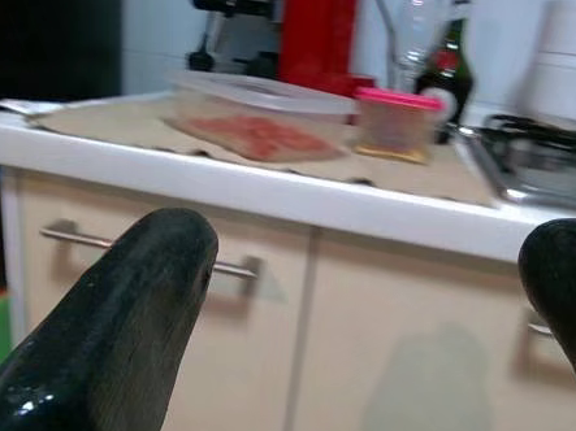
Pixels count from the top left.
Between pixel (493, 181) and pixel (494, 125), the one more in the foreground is pixel (493, 181).
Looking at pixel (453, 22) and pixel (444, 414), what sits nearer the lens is pixel (444, 414).
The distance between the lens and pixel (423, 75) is 79 centimetres.
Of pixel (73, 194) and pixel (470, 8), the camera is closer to pixel (73, 194).
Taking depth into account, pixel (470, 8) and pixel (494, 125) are 23 centimetres apart.
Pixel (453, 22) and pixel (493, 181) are 41 centimetres apart.
